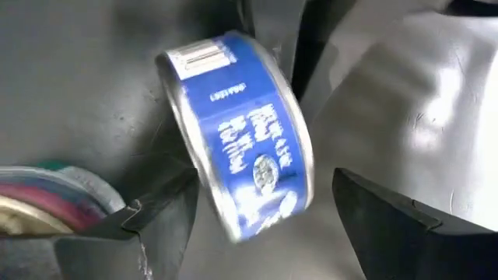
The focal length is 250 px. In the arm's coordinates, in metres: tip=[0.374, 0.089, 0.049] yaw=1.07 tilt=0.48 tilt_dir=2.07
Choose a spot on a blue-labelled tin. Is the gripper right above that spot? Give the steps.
Blue-labelled tin: pixel (234, 102)
Spot straight below the gripper: (272, 181)
Offset right in the image ≈ -0.023 m
Offset up in the image ≈ 0.028 m
Image right, in the arm's axes = (cos(yaw), sin(yaw)) = (cos(1.07), sin(1.07)) = (0.480, 0.877)
Image up, in the arm's axes = (-sin(yaw), cos(yaw)) = (-0.877, 0.480)
Move = offset right × image right + offset up × image up = -0.023 × (0.480, 0.877) + 0.028 × (-0.877, 0.480) = (-0.036, -0.007) m
Goal = tip + move = (0.374, 0.089) + (-0.036, -0.007) = (0.338, 0.082) m
Length of the move = √((-0.036)² + (-0.007)²) = 0.037 m
Lined up (within 0.02 m)? 0.037 ≥ 0.02, so no
